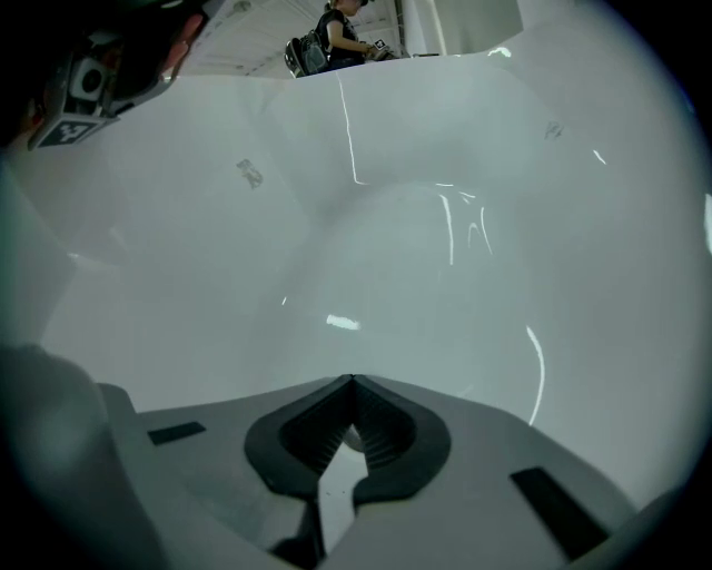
Input: How far back from the lens is the surface at <354, 185>? Reply in plain English.
Output: The image puts the surface at <354, 185> at a depth of 51.9 cm.
Input: How far back from the lens is the surface at <342, 195>? Reply in plain English.
Output: Along the camera's viewing axis, the surface at <342, 195> is 49.6 cm out.
Input: How much distance separates the camera from the surface at <347, 188>? Reply in plain English.
Output: From the lens, the surface at <347, 188> is about 50.9 cm away.
Input: What is the true 3D distance from the surface at <347, 188> to the surface at <354, 185>? Reply in plain English.
Output: Taking depth into account, the surface at <347, 188> and the surface at <354, 185> are 3.2 cm apart.
